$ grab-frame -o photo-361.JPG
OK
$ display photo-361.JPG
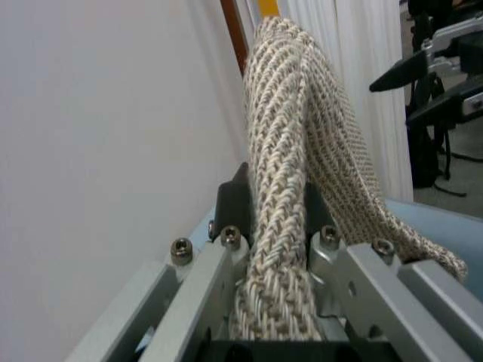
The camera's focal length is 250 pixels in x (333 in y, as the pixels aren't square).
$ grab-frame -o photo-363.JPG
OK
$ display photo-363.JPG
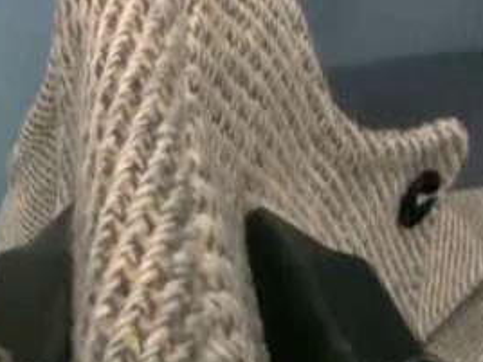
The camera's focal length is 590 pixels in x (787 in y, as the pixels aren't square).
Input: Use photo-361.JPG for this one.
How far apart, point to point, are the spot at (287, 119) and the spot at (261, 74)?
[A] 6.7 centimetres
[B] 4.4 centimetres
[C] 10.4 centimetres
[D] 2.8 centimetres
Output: D
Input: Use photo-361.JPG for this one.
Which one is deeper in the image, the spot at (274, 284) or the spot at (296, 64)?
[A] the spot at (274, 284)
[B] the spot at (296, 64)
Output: B
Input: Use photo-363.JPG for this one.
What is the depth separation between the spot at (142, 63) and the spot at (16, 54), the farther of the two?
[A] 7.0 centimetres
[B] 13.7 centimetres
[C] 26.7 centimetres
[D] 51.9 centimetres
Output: D
